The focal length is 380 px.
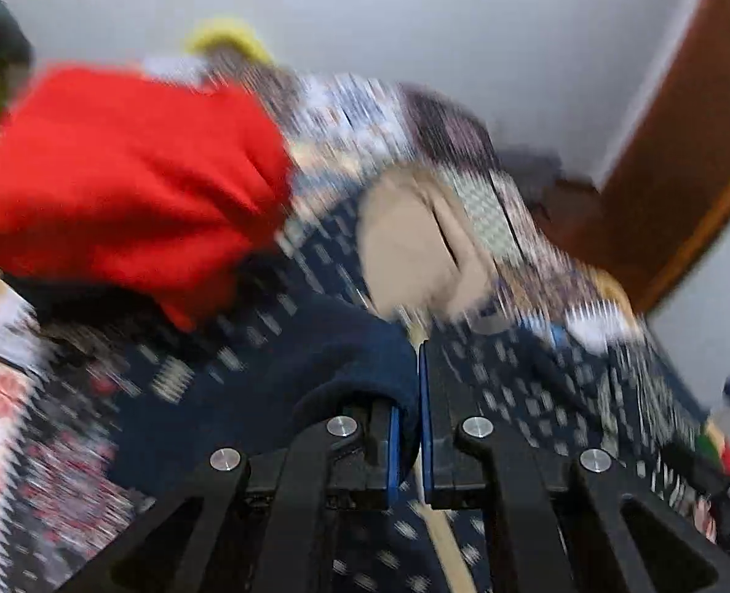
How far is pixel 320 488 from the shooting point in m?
0.07

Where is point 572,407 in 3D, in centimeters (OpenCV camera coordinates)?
(18.7, 10.8, 30.2)

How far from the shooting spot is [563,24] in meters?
1.17

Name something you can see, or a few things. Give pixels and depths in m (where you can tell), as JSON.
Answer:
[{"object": "hoodie", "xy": [350, 360]}, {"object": "hood", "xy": [417, 243], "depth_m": 0.388}]

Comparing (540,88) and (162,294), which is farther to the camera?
(540,88)

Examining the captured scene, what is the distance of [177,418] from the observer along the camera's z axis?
8.95 inches

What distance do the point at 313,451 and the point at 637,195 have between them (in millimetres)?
2248

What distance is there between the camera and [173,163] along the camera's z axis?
189 millimetres

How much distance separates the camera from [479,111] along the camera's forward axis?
149.0 cm

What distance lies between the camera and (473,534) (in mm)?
215

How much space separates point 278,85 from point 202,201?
0.49 meters

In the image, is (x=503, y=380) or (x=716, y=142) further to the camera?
(x=716, y=142)

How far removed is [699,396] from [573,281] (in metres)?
1.00

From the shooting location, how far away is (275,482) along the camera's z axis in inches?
2.83

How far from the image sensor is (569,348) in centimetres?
34.4

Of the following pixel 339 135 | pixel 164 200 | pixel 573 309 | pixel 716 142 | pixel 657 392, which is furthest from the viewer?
pixel 716 142

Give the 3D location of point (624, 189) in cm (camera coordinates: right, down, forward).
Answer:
(146.7, -58.4, 172.5)

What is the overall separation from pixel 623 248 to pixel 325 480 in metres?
2.17
